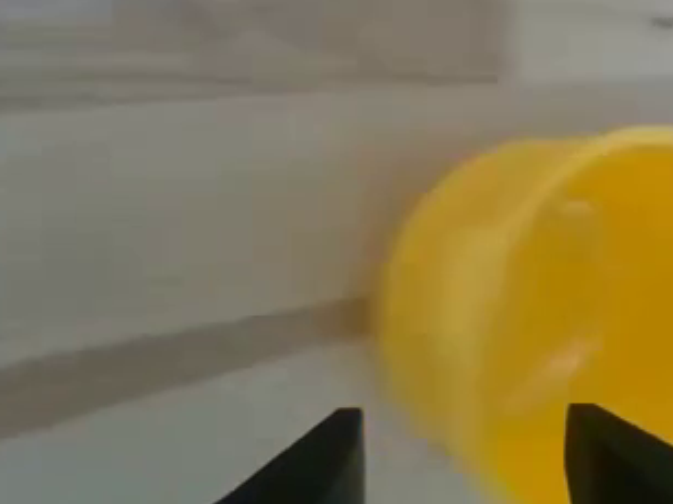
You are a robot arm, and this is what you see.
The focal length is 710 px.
The point at column 104, row 77 sits 13 cm from the camera.
From the viewpoint of this photo, the point at column 373, row 154 is 15 cm away.
The distance from the camera to the point at column 66, row 62 is 13 cm.
The camera sees the point at column 660, row 485 at a depth of 7 cm.
Relative to the camera, the point at column 1, row 290 sits at a depth of 13 cm.
